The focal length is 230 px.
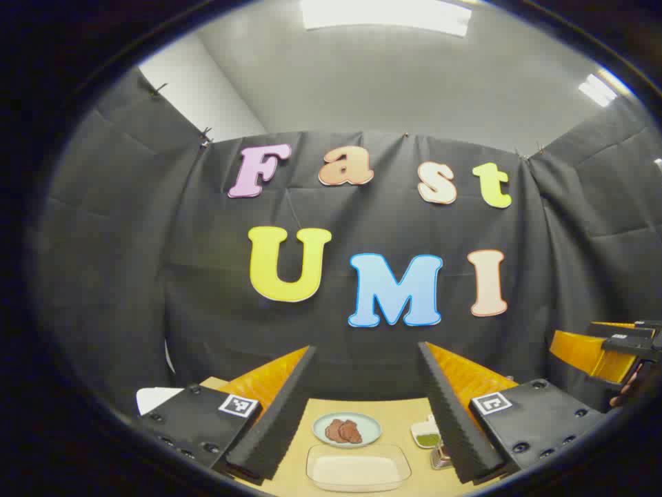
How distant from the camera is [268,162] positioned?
104.1cm

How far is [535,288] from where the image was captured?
611 millimetres

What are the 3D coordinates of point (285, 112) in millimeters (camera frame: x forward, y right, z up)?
(2230, -651, 1914)

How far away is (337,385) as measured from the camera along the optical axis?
2.537 feet

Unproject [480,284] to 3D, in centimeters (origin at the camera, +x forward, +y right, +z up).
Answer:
(75.0, 61.3, -17.3)

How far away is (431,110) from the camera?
1.784 meters

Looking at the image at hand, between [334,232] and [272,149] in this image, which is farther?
[272,149]

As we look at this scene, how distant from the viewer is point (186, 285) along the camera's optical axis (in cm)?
92.1

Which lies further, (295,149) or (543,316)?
(295,149)

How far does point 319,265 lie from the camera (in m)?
0.882

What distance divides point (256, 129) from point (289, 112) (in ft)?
1.675

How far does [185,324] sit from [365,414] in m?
0.946

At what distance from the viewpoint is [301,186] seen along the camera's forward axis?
3.261 feet

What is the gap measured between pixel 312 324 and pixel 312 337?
6.7 cm

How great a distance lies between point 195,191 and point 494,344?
1755 millimetres

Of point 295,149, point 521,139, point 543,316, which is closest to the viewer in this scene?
point 543,316

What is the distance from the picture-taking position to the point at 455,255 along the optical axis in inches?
31.70
